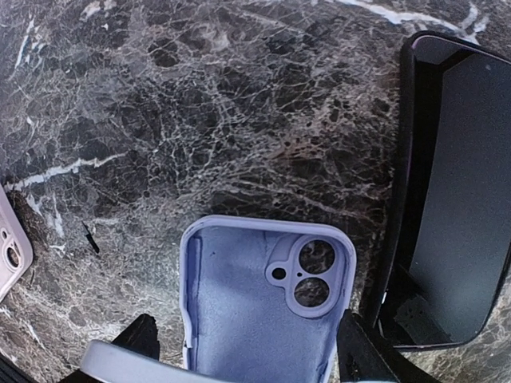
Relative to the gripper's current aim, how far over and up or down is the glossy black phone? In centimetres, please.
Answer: Right by 8.8 centimetres, up by 1.3 centimetres
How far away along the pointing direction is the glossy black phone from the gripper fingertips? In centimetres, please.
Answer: Roughly 1.4 centimetres
